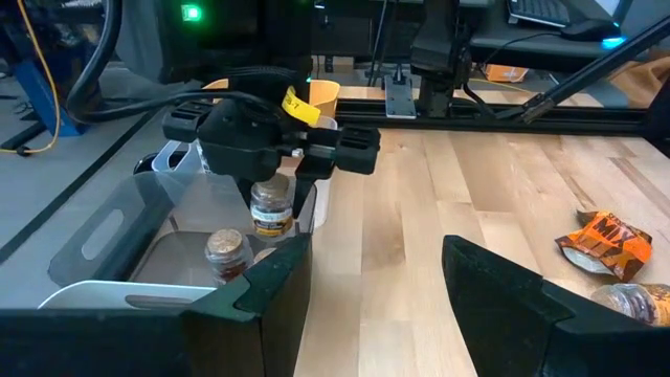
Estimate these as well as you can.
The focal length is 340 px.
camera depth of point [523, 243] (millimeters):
382
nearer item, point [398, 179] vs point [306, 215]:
point [306, 215]
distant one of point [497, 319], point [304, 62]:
point [304, 62]
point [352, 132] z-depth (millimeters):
281
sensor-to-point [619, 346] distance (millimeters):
46
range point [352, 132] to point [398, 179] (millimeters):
210
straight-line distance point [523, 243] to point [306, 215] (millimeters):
249
